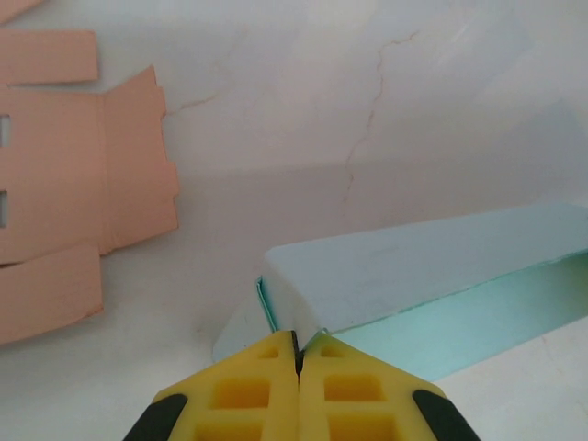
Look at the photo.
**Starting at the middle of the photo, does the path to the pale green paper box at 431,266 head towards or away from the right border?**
towards

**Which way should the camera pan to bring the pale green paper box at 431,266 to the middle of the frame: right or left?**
right

